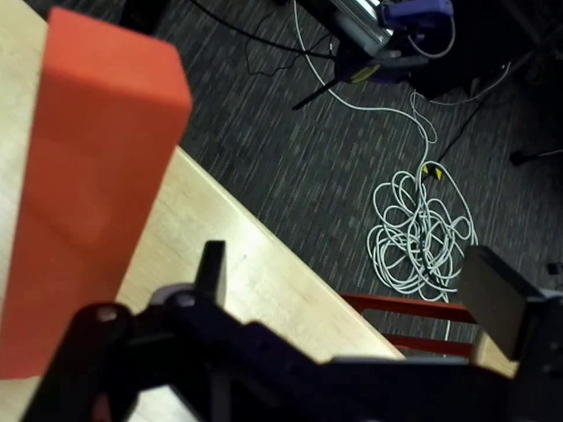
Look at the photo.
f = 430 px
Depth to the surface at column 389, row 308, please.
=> Around 126 centimetres.
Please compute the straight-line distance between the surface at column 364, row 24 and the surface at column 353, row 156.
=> Around 118 centimetres.
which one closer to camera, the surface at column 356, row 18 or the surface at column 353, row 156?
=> The surface at column 356, row 18.
